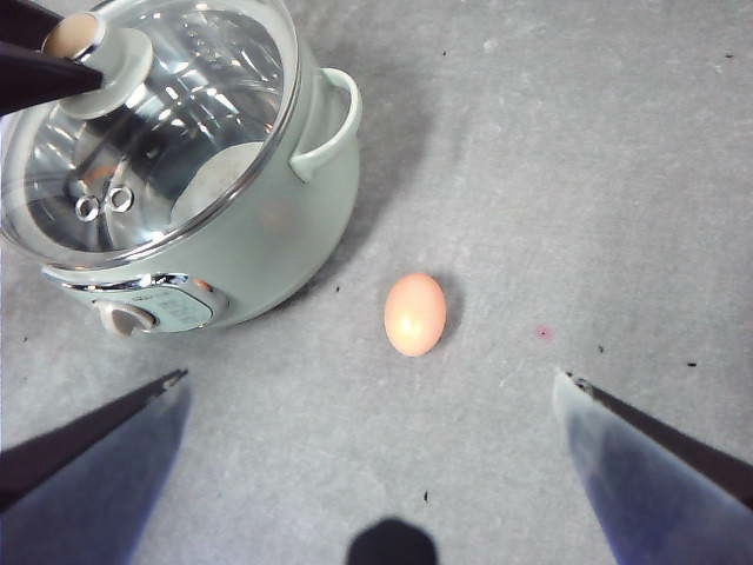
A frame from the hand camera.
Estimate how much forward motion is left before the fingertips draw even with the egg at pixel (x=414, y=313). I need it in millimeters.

206

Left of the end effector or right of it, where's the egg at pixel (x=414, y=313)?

right

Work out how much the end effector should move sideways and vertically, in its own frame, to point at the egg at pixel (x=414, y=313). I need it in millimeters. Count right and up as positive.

(20, -76)

